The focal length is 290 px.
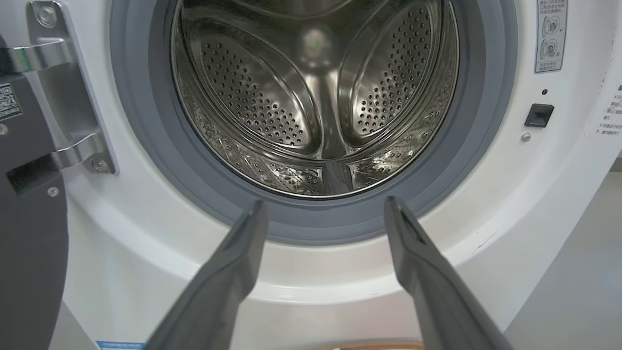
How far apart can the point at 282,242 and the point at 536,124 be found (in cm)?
27.2

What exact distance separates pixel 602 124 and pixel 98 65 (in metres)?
0.41

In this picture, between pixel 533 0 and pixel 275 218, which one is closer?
pixel 533 0

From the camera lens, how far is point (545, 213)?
28.0 cm

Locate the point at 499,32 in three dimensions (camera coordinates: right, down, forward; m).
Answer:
(0.141, -0.107, 0.198)

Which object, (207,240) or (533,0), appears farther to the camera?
(207,240)

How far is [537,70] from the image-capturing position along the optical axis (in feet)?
0.71

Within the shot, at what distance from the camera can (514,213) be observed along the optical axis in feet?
0.94

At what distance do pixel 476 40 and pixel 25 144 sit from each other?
1.084 feet

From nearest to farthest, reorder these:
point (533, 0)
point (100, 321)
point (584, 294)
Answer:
point (533, 0)
point (100, 321)
point (584, 294)

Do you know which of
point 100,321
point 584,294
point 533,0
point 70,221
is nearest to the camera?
point 533,0

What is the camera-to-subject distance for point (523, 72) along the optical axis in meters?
0.22

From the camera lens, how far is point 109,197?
279 millimetres

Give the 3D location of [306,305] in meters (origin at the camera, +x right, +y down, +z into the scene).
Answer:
(-0.005, 0.153, 0.351)

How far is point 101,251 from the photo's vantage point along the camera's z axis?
0.29 meters

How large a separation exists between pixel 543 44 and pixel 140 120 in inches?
12.79

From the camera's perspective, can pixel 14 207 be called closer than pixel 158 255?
Yes

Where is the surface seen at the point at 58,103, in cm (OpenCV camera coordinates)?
(-18.1, -5.1, 21.3)

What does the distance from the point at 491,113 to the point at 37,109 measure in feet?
1.11

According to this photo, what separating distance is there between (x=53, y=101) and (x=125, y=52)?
61 mm

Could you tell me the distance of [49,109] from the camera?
207mm

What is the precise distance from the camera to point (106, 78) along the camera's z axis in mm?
219

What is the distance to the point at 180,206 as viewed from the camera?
288 mm
